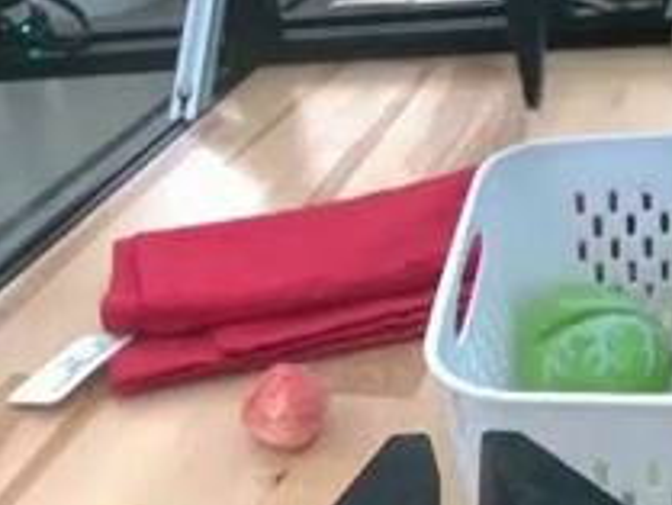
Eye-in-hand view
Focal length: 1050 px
Operator: How far back from the lens is the spot at pixel (631,384)? A rough figure will do.
Robot: about 31 cm
Operator: How far from the camera would you say the spot at pixel (207,361) is? A rough figure will do.
Robot: about 41 cm
Operator: Is the spot at pixel (471,348) nearer to the camera than the spot at pixel (426,426), or the other way round?
Robot: the spot at pixel (471,348)
Operator: what depth is the spot at pixel (310,59) at
A rough figure will do.
Robot: about 79 cm
Operator: Say the depth of the spot at pixel (590,59). A rough figure will do.
Robot: about 69 cm
Operator: I want to know how far the spot at pixel (426,426) is from the spot at pixel (207,361). A rough figure will do.
Robot: about 10 cm
Operator: What distance separates the spot at pixel (561,217) from the camera? A rough figure will do.
Robot: about 35 cm
